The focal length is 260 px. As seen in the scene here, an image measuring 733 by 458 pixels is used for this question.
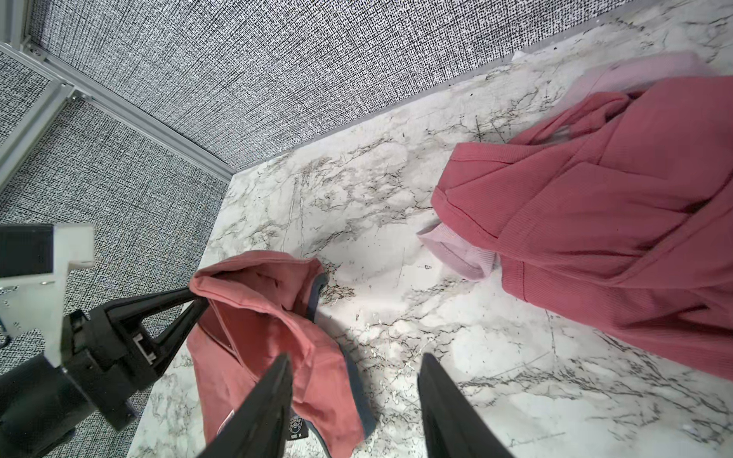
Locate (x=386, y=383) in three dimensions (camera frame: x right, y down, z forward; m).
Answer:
(0.022, 0.166, 0.306)

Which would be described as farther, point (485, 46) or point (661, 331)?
point (485, 46)

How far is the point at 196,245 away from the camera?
0.760m

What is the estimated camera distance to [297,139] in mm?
651

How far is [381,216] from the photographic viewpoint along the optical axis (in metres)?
0.400

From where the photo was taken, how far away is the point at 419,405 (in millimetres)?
279

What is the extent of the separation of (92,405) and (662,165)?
0.401m

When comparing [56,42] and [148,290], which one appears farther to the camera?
[148,290]

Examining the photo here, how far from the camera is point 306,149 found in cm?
59.7

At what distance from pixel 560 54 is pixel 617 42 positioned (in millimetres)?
51

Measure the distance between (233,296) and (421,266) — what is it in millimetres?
214

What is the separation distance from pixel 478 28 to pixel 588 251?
34.3 cm

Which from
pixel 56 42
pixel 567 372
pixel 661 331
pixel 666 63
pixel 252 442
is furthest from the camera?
pixel 56 42

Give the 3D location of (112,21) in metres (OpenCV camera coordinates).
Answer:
(-0.459, -0.352, 0.440)

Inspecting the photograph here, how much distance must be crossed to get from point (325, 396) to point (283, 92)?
1.720 feet

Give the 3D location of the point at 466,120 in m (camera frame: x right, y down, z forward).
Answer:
(0.142, -0.147, 0.375)

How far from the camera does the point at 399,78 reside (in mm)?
464

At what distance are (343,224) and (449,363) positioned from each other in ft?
0.808

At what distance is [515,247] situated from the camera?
0.209 metres

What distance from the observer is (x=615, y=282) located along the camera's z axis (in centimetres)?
17.5

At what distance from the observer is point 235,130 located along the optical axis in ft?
2.183

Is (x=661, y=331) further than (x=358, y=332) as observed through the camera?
No

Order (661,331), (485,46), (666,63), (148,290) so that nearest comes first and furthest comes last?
(661,331) < (666,63) < (485,46) < (148,290)
